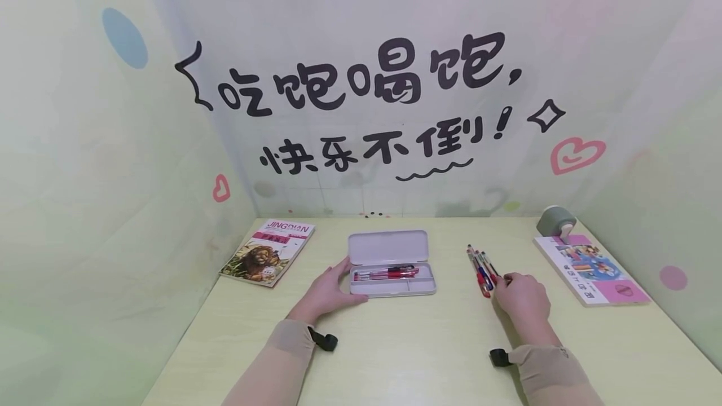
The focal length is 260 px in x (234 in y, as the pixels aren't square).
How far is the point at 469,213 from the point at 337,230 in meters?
0.398

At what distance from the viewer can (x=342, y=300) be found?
0.562 m

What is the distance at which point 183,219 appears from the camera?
526 millimetres

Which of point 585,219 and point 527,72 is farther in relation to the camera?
point 585,219

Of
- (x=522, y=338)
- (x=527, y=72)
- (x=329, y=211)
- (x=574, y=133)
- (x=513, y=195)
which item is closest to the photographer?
(x=522, y=338)

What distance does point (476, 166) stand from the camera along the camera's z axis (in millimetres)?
671

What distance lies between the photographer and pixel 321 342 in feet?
1.627

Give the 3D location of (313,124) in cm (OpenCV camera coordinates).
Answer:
(-11.3, -20.0, 61.0)

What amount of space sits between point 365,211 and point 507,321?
46.6 centimetres

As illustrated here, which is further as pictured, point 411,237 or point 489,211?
point 489,211

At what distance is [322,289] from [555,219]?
59.9 centimetres

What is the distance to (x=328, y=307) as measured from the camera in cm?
54.7

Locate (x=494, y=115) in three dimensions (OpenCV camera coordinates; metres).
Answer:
(0.293, -0.211, 0.580)

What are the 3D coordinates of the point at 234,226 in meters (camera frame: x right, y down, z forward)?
(-0.366, 0.078, 0.755)

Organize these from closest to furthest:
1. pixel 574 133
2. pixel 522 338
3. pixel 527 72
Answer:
pixel 522 338 < pixel 527 72 < pixel 574 133

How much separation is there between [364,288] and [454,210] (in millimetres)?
374

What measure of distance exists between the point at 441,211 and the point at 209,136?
0.654m

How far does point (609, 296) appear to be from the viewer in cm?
53.7

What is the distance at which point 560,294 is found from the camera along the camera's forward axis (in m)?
0.567

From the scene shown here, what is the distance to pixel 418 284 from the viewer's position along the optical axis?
608 mm

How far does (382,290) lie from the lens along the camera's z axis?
0.602m

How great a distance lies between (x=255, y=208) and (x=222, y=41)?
0.502m

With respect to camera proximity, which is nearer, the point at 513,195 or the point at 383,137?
the point at 383,137
